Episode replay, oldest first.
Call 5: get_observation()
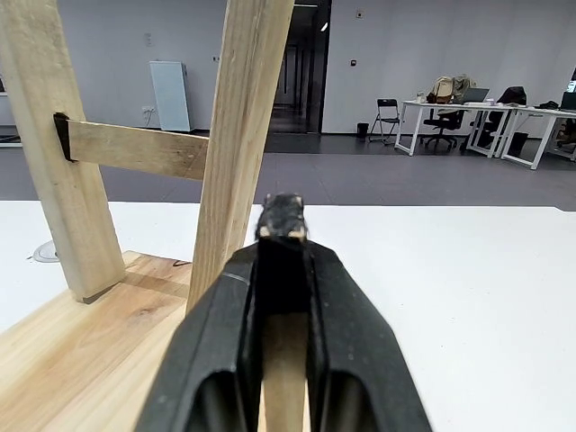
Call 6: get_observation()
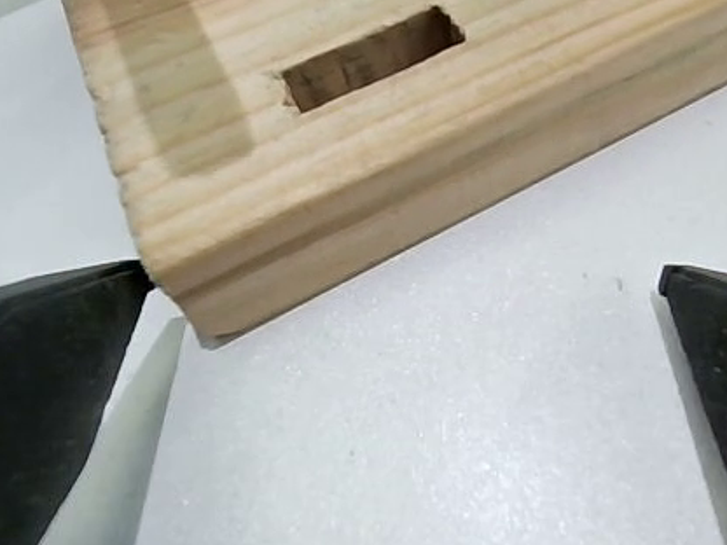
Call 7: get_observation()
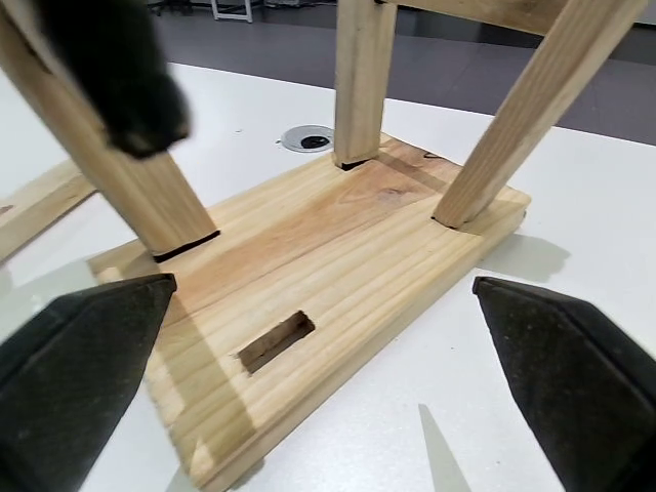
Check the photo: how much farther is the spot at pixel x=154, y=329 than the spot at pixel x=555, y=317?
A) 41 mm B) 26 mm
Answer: B) 26 mm
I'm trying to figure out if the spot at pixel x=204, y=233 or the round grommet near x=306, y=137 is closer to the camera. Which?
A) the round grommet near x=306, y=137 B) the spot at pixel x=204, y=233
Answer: B) the spot at pixel x=204, y=233
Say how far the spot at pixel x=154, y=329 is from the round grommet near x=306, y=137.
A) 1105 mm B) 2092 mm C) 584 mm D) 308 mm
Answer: D) 308 mm
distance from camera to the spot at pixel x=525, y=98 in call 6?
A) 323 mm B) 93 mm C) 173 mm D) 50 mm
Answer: B) 93 mm
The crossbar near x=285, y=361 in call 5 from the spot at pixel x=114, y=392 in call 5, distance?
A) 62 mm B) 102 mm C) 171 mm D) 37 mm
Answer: C) 171 mm
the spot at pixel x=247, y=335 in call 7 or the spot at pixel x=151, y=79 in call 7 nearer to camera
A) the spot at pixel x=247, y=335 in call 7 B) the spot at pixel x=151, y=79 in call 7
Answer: B) the spot at pixel x=151, y=79 in call 7
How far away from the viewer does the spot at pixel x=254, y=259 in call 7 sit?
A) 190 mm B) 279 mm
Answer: A) 190 mm
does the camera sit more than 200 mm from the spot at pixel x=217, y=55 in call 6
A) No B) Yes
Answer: A) No
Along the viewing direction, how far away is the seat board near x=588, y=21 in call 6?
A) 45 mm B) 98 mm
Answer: B) 98 mm
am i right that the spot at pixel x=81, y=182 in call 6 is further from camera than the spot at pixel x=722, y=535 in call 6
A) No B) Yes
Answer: B) Yes
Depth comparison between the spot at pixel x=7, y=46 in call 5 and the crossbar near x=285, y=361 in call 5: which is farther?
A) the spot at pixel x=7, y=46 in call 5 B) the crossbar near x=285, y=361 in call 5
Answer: A) the spot at pixel x=7, y=46 in call 5
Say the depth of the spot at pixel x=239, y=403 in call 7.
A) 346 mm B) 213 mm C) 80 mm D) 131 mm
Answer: D) 131 mm
